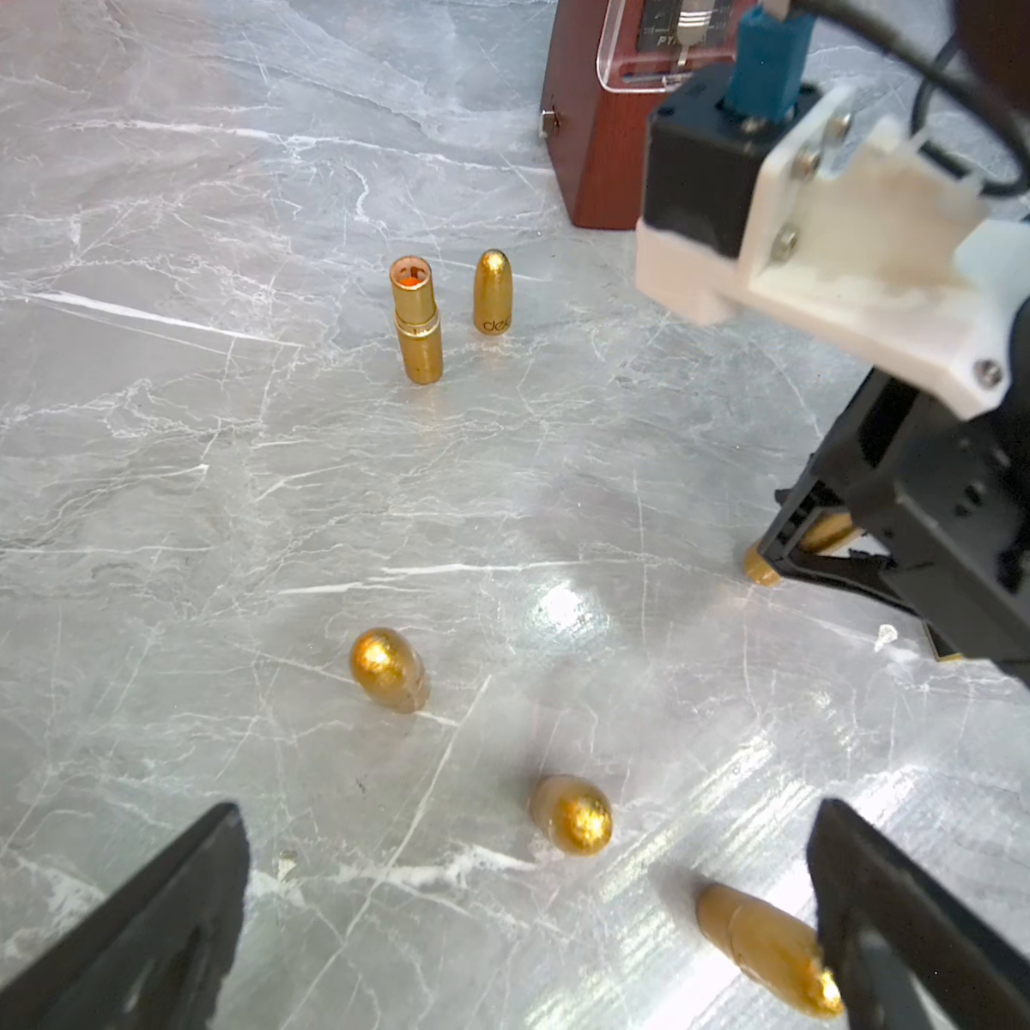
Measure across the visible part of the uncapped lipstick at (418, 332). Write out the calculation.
Real size ≈ 5.6 cm
Opposite edges: (407, 257), (427, 384)
Apparent size = √((427 − 407)² + (384 − 257)²) = 129 px
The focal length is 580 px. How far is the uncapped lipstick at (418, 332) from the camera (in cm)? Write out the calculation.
Distance from the camera = focal length × real size ÷ apparent size = 580 × 5.6 ÷ 129 = 25.2 cm
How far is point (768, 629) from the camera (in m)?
0.243
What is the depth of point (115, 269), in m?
0.289
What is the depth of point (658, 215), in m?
0.142
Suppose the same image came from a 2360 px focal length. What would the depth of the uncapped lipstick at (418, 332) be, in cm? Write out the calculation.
Distance from the camera = focal length × real size ÷ apparent size = 2360 × 5.6 ÷ 129 = 102.4 cm
